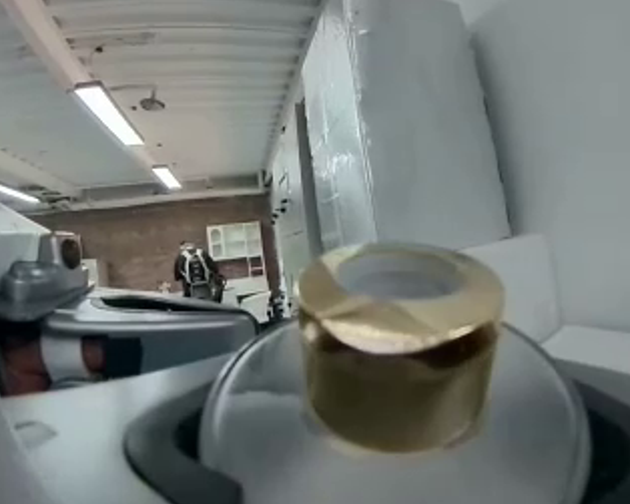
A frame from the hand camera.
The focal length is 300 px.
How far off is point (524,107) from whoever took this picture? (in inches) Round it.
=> 22 in.
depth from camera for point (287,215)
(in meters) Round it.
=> 1.29 m.
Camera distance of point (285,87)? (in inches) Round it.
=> 106 in.
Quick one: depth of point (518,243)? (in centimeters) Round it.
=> 54 cm.
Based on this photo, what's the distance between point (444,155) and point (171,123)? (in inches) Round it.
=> 136 in.
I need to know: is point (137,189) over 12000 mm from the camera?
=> No.
